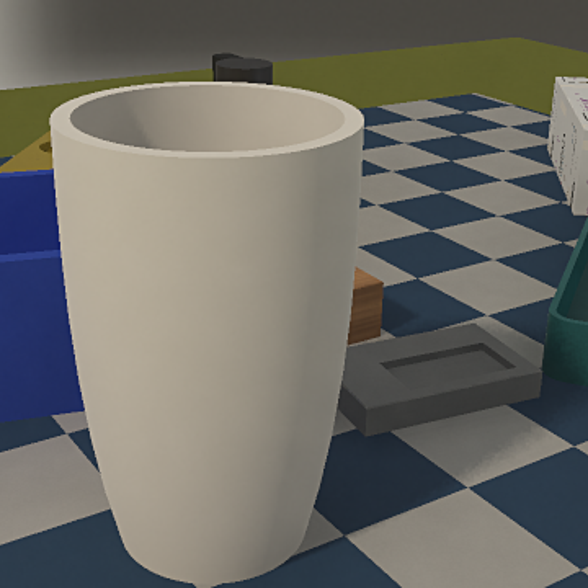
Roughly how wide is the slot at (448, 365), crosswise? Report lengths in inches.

Roughly 0.9 inches.

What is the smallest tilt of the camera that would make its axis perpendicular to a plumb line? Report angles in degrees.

Roughly 23°.

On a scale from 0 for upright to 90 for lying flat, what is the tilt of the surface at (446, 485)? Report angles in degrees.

Roughly 90°.

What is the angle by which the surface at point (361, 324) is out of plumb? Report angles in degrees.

Roughly 0°.

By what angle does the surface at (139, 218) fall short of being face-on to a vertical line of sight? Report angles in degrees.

Roughly 90°.

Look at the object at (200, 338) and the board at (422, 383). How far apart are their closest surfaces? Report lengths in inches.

Roughly 1.6 inches.

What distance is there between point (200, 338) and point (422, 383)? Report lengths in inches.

Roughly 6.3 inches.

